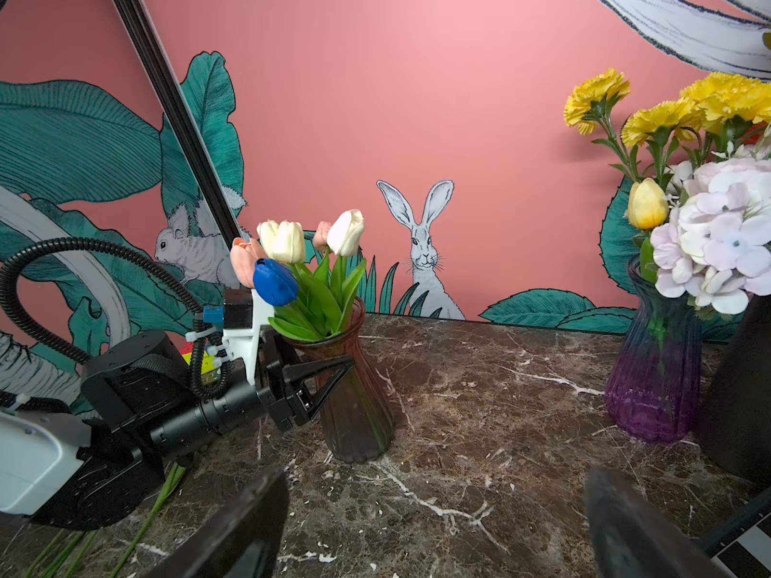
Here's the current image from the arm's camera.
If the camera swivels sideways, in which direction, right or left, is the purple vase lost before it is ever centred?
left
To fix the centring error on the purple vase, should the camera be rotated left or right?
right
